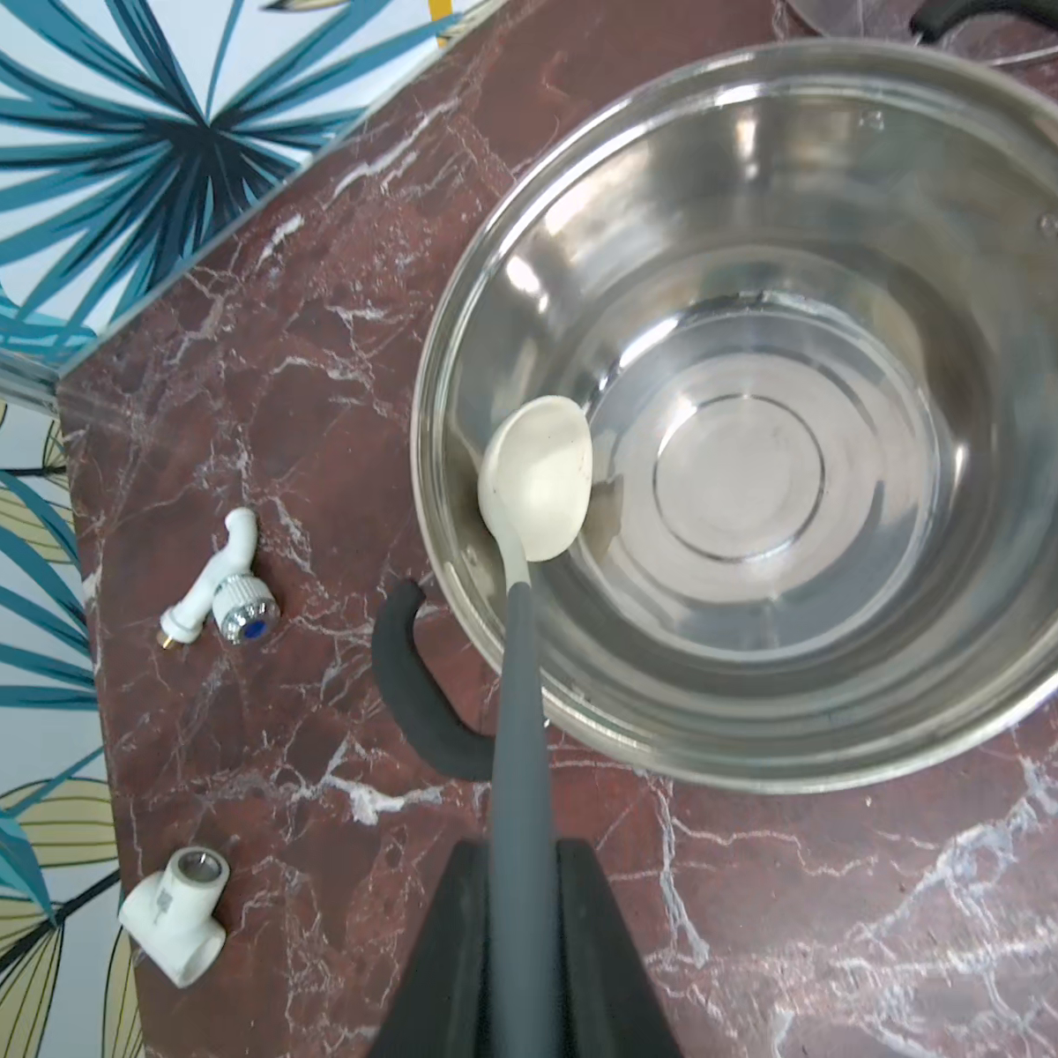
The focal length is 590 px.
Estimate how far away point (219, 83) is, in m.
0.451
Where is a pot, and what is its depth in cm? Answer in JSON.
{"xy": [840, 277], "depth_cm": 28.9}
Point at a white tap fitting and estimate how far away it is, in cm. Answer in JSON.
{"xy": [229, 589], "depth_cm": 40.0}
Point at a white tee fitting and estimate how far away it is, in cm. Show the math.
Position in the image: (170, 923)
Edge pixels: (154, 873), (222, 946)
Size in the image = sqrt((222 - 154)^2 + (946 - 873)^2) = 100 px
True size: about 6.3 cm
Depth = focal length * true size / size in the image = 590 * 6.3 / 100 = 37.2 cm
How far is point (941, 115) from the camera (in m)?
0.216
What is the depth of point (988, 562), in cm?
24.2
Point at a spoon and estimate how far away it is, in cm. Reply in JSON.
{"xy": [534, 472], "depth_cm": 29.6}
